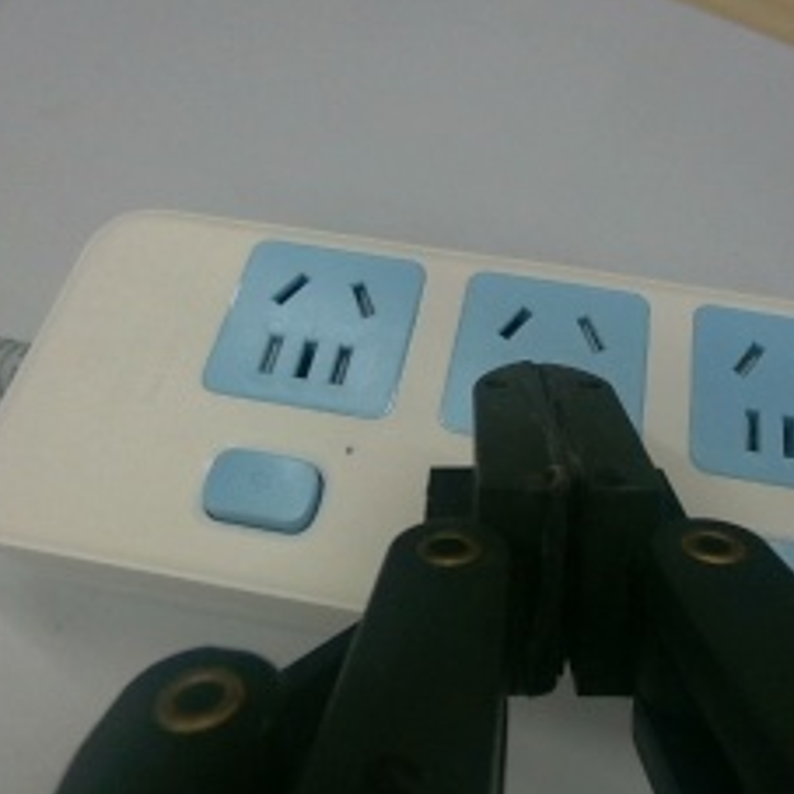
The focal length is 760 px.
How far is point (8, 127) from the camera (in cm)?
20.3
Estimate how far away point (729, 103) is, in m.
0.214
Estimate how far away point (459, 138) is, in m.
0.205
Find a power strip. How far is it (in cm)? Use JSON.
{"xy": [232, 414], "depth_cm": 12.8}
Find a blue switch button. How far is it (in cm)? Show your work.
Position in the image: (264, 484)
Endpoints: (209, 480), (316, 500)
Span in pixels = √((316 − 209)² + (500 − 480)²) = 109 px
Real span ≈ 1.8 cm
Depth = focal length × real span / span in pixels = 760 × 1.8 / 109 = 12.6 cm
